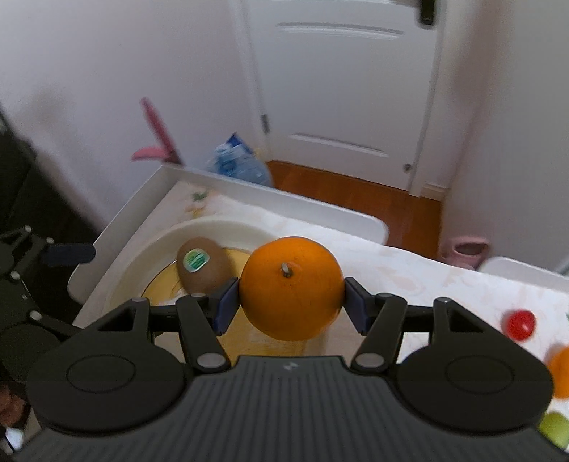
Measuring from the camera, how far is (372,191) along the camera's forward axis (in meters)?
1.289

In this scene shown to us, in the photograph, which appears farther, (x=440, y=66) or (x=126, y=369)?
(x=440, y=66)

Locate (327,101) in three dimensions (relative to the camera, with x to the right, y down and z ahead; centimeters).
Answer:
(18.1, -55.6, 105.4)

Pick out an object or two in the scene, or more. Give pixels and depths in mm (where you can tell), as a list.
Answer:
- plate [142,263]: 238 mm
- red tomato [518,323]
- kiwi [203,263]: 213 mm

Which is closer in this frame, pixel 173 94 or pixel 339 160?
pixel 173 94

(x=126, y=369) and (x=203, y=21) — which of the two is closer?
(x=126, y=369)

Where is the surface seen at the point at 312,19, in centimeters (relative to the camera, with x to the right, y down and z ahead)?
(10.1, -78.4, 77.2)

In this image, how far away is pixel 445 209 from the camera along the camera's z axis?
110.0 cm

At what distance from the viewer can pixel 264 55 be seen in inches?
38.47

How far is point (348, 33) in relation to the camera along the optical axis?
768 mm

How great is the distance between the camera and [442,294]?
21.1cm

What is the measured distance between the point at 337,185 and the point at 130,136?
3.223 ft

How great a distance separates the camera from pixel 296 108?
45.33 inches

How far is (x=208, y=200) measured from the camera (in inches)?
11.73

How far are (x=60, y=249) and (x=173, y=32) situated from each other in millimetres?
854

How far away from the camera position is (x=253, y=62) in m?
1.022

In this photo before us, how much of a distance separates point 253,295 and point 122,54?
0.809 meters

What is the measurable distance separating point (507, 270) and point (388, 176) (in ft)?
3.717
